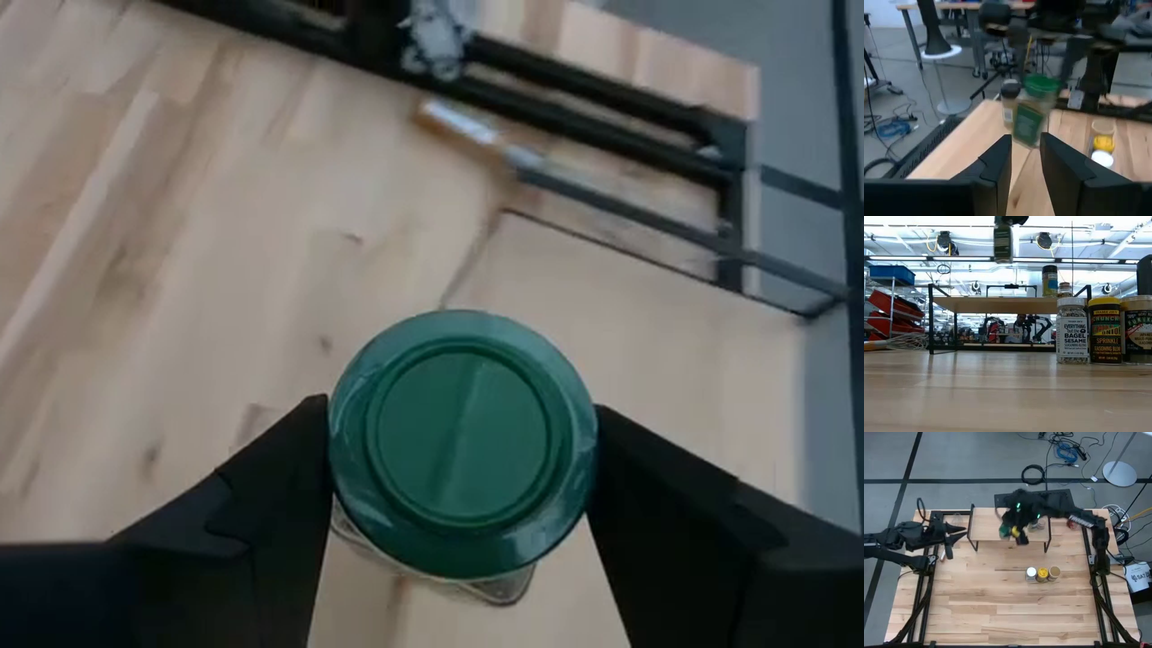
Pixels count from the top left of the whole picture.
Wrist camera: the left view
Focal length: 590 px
Prompt: Looking at this photo, what's the depth of the round green lid near (463, 447)?
Response: around 9.3 cm

Prompt: Does the round green lid near (463, 447) surpass 2 cm in width?
Response: yes

